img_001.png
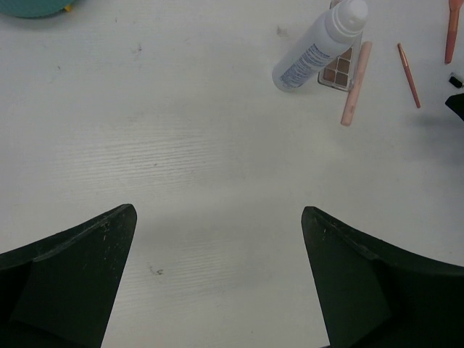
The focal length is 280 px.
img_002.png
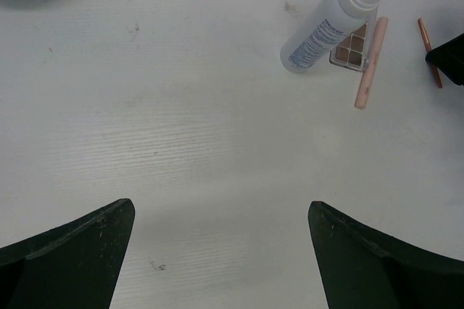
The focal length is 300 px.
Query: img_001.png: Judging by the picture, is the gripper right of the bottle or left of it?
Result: left
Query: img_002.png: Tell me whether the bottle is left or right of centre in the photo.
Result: right
